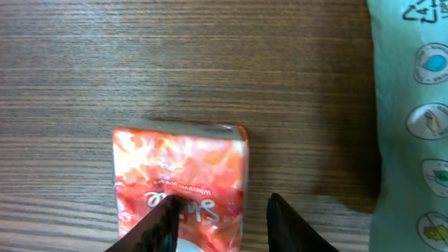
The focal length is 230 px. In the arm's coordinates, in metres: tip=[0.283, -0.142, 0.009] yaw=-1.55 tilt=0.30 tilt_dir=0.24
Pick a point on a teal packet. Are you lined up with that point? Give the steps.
Teal packet: pixel (409, 21)
Where the gripper would land: (222, 206)
Error right in the image ≈ 0.062 m
Error up in the image ≈ 0.072 m
Image right, in the arm's axes = (cos(yaw), sin(yaw)) = (cos(-1.55), sin(-1.55)) = (0.021, -1.000)
Image up, in the arm's axes = (-sin(yaw), cos(yaw)) = (1.000, 0.021)
Move = error right × image right + error up × image up = 0.062 × (0.021, -1.000) + 0.072 × (1.000, 0.021) = (0.073, -0.060) m
Target = tip + move = (0.283, -0.142) + (0.073, -0.060) = (0.356, -0.202) m
Length of the move = √(0.073² + (-0.060)²) = 0.094 m
Lined up (within 0.02 m)? 0.094 ≥ 0.02, so no
